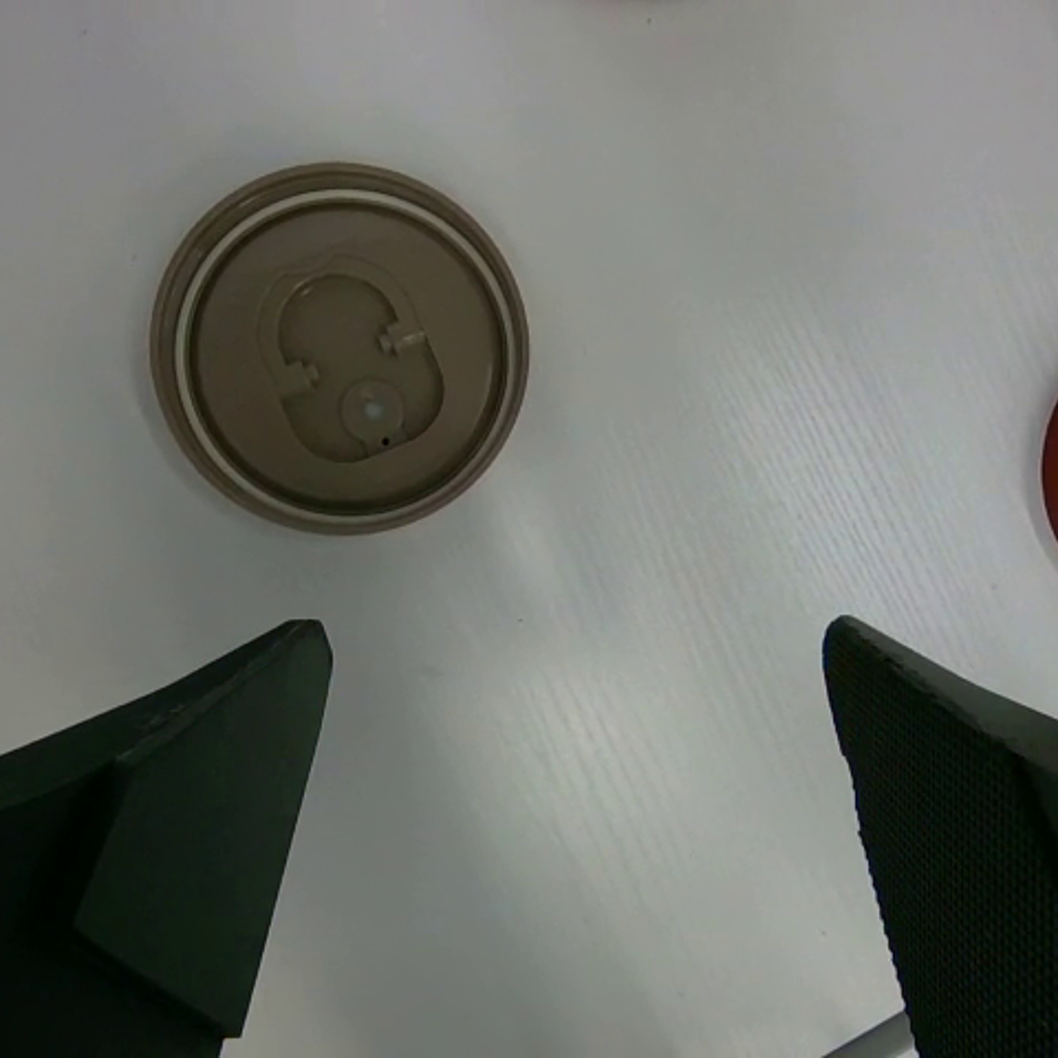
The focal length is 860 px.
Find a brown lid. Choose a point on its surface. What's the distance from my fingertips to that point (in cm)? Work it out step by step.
Where the fingertips would meet: pixel (567, 641), depth ≈ 14.9 cm
Brown lid: pixel (338, 340), depth ≈ 27.4 cm
Ahead = object depth - fingertip depth = 27.4 - 14.9 = 12.5 cm
Right of the fingertips ≈ -7.2 cm
Down from the fingertips ≈ -8.0 cm
Straight-line distance = √(ahead² + right² + down²) = √(12.5² + (-7.2)² + (-8.0)²) = 16.5 cm
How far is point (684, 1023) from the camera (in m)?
0.301
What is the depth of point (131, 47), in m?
0.267
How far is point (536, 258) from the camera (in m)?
0.287
